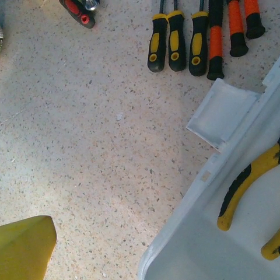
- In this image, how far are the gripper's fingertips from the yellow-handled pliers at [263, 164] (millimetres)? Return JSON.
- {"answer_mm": 119}
